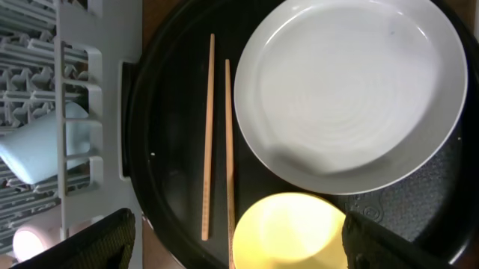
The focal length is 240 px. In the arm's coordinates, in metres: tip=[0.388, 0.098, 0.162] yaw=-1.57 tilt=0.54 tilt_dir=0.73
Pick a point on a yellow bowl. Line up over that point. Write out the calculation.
Yellow bowl: at (287, 237)
Spot straight below the gripper: (297, 162)
Gap right in the image ≈ -0.009 m
Gap up in the image ≈ -0.081 m
Image right, in the arm's axes = (cos(yaw), sin(yaw)) = (cos(-1.57), sin(-1.57)) = (0.001, -1.000)
Image up, in the arm's axes = (-sin(yaw), cos(yaw)) = (1.000, 0.001)
Move = gap right × image right + gap up × image up = -0.009 × (0.001, -1.000) + (-0.081) × (1.000, 0.001) = (-0.081, 0.009) m
New position = tip + move = (0.388, 0.098) + (-0.081, 0.009) = (0.307, 0.107) m
Length of the move = √((-0.081)² + 0.009²) = 0.081 m
Lined up before the move (within 0.02 m)? 0.081 ≥ 0.02, so no
